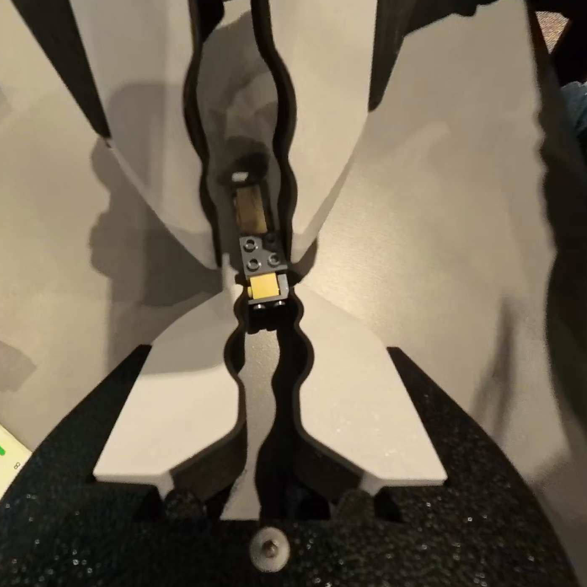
Operator: Which has more distance from the camera: the spot at pixel (x=46, y=201) or the spot at pixel (x=199, y=408)?
Robot: The spot at pixel (x=46, y=201)
Operator: In this picture, how far from the camera is the spot at pixel (x=364, y=159)?
Robot: Roughly 17.4 centimeters
Operator: I want to know how far the spot at pixel (x=199, y=426) is from the camera.
Robot: Roughly 6.9 centimeters
Operator: Range to the spot at pixel (x=356, y=215)?
Robot: Roughly 16.4 centimeters
Operator: Measure the spot at pixel (x=364, y=159) to the spot at pixel (x=199, y=426), straight line.
Robot: Roughly 15.0 centimeters
Operator: Is the spot at pixel (x=70, y=299) in excess of 29 centimeters from the lens?
Robot: No
Operator: What's the distance to the spot at pixel (x=287, y=397) from the camera position?
Robot: Roughly 13.4 centimeters
